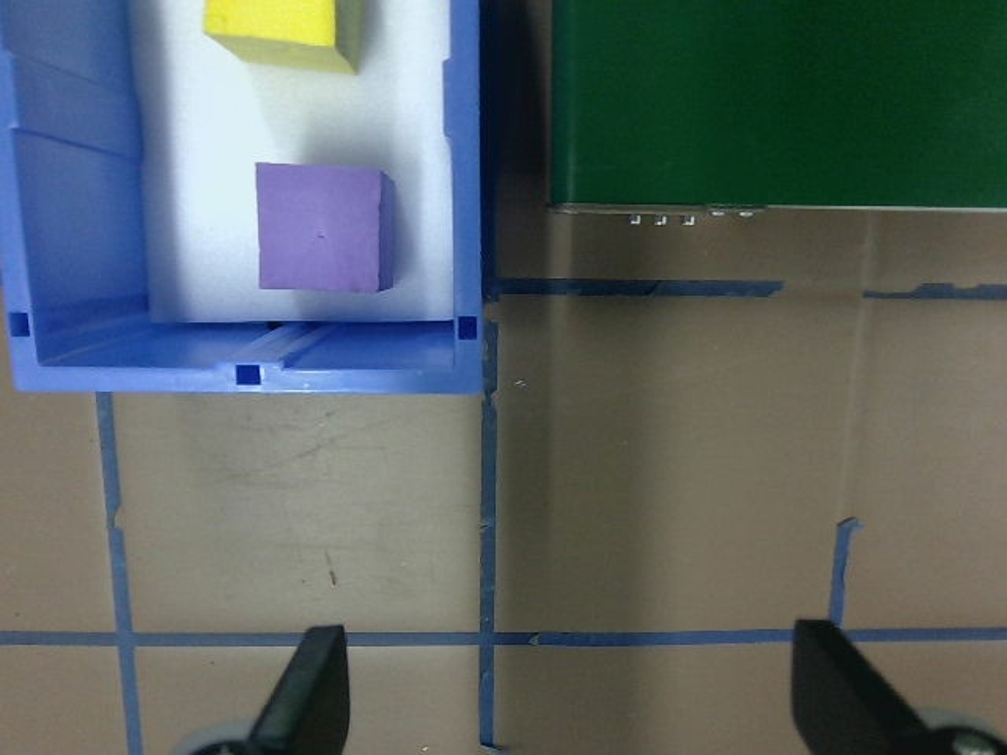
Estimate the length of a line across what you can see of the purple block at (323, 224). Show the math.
Actual span ~ 5.9 cm
Endpoints: (322, 290), (325, 166)
Span in pixels = sqrt((325 - 322)**2 + (290 - 166)**2) = 124 px
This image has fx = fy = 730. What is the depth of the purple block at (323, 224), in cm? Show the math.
Depth = focal length * actual span / span in pixels = 730 * 5.9 / 124 = 34.7 cm
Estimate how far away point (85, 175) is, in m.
0.348
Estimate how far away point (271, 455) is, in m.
0.468
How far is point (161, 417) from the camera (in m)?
0.461
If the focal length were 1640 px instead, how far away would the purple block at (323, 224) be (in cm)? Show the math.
Depth = focal length * actual span / span in pixels = 1640 * 5.9 / 124 = 78.0 cm
